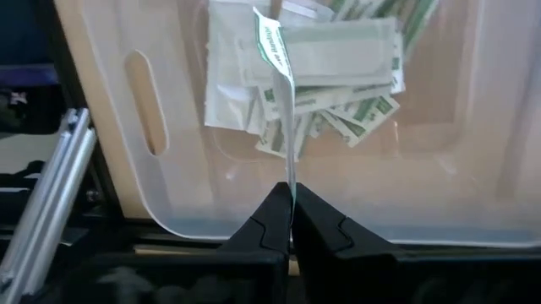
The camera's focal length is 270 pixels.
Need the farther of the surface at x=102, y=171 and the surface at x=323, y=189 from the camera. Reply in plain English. Given the surface at x=102, y=171 and the surface at x=323, y=189, the farther one from the lens is the surface at x=102, y=171.
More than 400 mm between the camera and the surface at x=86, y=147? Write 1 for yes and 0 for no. 0
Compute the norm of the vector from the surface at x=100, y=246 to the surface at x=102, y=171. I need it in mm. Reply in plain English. The actual distance between the surface at x=100, y=246 and the surface at x=102, y=171 is close to 64 mm.
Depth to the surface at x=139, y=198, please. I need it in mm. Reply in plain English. The surface at x=139, y=198 has a depth from the camera of 252 mm.
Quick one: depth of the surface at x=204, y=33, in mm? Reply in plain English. Looking through the camera, the surface at x=204, y=33 is about 186 mm away.
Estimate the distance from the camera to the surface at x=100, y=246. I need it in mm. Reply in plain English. Along the camera's viewing axis, the surface at x=100, y=246 is 232 mm out.
